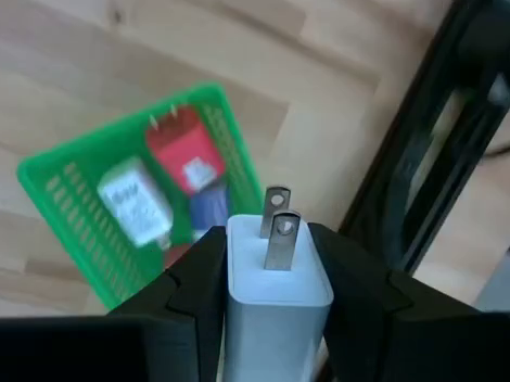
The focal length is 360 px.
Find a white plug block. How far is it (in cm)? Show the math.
Location: (280, 300)
Opposite edges: (228, 298), (333, 300)
Size in the image = √((333 - 228)² + (300 - 298)²) = 105 px
Actual size ≈ 2.3 cm
Distance = focal length · actual size / size in the image = 360 · 2.3 / 105 = 7.9 cm
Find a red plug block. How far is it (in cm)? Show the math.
Location: (179, 141)
Opposite edges: (162, 166), (208, 135)
Size in the image = √((208 - 162)² + (166 - 135)²) = 55 px
Actual size ≈ 3.2 cm
Distance = focal length · actual size / size in the image = 360 · 3.2 / 55 = 20.9 cm
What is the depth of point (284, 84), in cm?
24.4
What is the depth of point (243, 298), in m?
0.07
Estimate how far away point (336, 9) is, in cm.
23.4
